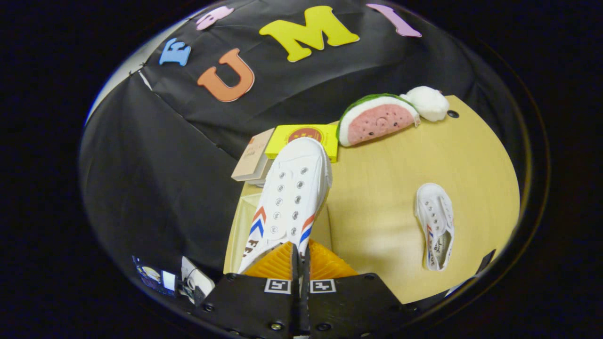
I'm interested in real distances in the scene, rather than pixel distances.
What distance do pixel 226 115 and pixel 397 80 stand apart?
951 millimetres

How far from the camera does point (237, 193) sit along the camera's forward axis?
3.230 feet

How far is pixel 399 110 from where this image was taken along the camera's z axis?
372 mm

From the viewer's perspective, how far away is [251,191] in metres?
0.670

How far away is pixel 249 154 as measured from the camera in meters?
0.622

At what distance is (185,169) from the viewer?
28.32 inches

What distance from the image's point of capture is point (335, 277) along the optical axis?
73 mm

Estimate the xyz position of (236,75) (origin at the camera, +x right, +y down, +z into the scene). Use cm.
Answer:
(-34.9, -56.3, 54.7)

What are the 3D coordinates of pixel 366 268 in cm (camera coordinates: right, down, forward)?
(14.4, 26.2, 26.5)

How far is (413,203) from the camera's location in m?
0.294

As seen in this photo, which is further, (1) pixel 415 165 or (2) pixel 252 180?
(2) pixel 252 180

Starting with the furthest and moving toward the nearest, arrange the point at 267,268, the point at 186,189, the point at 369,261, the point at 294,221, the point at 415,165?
the point at 186,189
the point at 415,165
the point at 369,261
the point at 294,221
the point at 267,268

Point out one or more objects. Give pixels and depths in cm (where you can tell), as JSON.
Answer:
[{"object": "white canvas shoe", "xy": [292, 193]}, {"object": "open storage box", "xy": [235, 231], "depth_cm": 32.4}]

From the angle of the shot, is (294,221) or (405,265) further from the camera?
(405,265)

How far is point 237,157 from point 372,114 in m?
0.953

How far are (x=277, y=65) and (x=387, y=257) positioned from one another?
34.95 inches

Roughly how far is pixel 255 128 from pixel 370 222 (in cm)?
80.5

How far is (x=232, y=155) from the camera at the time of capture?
1007 mm
